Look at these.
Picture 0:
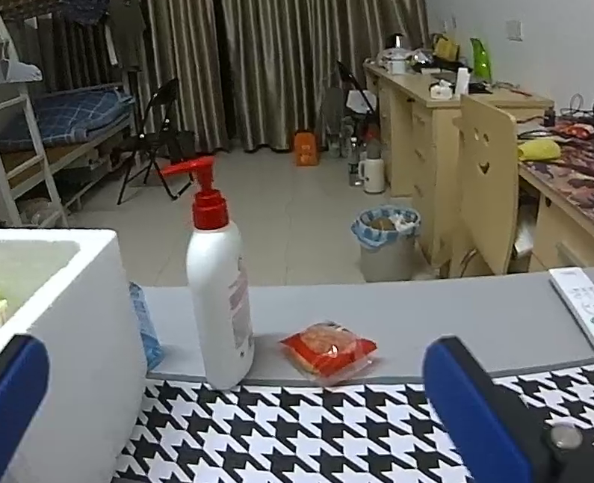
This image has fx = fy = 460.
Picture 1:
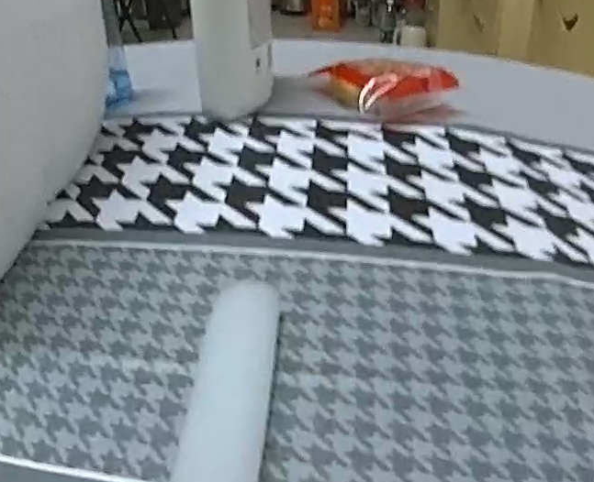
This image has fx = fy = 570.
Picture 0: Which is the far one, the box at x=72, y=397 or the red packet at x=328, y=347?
the red packet
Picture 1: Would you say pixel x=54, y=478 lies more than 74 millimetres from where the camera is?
yes
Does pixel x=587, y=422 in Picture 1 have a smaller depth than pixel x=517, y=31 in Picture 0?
yes
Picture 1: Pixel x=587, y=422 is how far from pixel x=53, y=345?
178 millimetres
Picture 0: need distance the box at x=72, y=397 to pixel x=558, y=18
1951 millimetres
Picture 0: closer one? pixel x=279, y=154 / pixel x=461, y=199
pixel x=461, y=199
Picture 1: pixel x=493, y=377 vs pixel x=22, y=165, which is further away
pixel x=22, y=165
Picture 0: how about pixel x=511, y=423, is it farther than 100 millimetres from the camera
no
